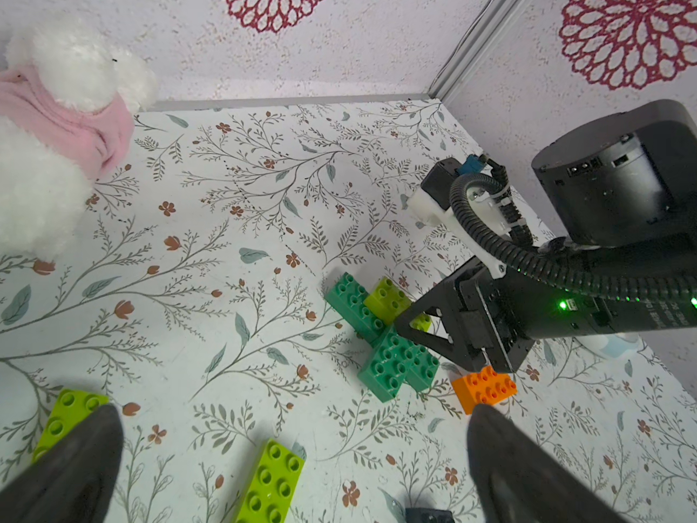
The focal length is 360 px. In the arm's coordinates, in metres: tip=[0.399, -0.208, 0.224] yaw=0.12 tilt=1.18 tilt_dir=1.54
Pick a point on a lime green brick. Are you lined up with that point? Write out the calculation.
Lime green brick: pixel (262, 514)
Going straight down, the gripper lands at: (190, 490)
Gap right in the image ≈ 0.049 m
Gap up in the image ≈ -0.013 m
Image right, in the arm's axes = (cos(yaw), sin(yaw)) = (cos(0.12), sin(0.12)) = (0.993, 0.120)
Image up, in the arm's axes = (-sin(yaw), cos(yaw)) = (-0.120, 0.993)
Move = gap right × image right + gap up × image up = 0.049 × (0.993, 0.120) + (-0.013) × (-0.120, 0.993) = (0.050, -0.007) m
Goal = tip + move = (0.399, -0.208) + (0.050, -0.007) = (0.449, -0.215) m
Length of the move = √(0.050² + (-0.007)²) = 0.050 m
Lined up (within 0.02 m)? 0.050 ≥ 0.02, so no
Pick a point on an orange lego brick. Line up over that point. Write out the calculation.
Orange lego brick: pixel (481, 388)
Going straight down, the gripper lands at: (190, 490)
Gap right in the image ≈ 0.277 m
Gap up in the image ≈ 0.085 m
Image right, in the arm's axes = (cos(yaw), sin(yaw)) = (cos(0.12), sin(0.12)) = (0.993, 0.120)
Image up, in the arm's axes = (-sin(yaw), cos(yaw)) = (-0.120, 0.993)
Move = gap right × image right + gap up × image up = 0.277 × (0.993, 0.120) + 0.085 × (-0.120, 0.993) = (0.265, 0.118) m
Goal = tip + move = (0.399, -0.208) + (0.265, 0.118) = (0.664, -0.090) m
Length of the move = √(0.265² + 0.118²) = 0.290 m
Lined up to begin with (within 0.02 m)? 0.290 ≥ 0.02, so no
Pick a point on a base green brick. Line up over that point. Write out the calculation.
Base green brick: pixel (348, 295)
Going straight down, the gripper lands at: (190, 490)
Gap right in the image ≈ 0.130 m
Gap up in the image ≈ 0.159 m
Image right, in the arm's axes = (cos(yaw), sin(yaw)) = (cos(0.12), sin(0.12)) = (0.993, 0.120)
Image up, in the arm's axes = (-sin(yaw), cos(yaw)) = (-0.120, 0.993)
Move = gap right × image right + gap up × image up = 0.130 × (0.993, 0.120) + 0.159 × (-0.120, 0.993) = (0.110, 0.173) m
Goal = tip + move = (0.399, -0.208) + (0.110, 0.173) = (0.509, -0.035) m
Length of the move = √(0.110² + 0.173²) = 0.205 m
Lined up to begin with (within 0.02 m)? 0.205 ≥ 0.02, so no
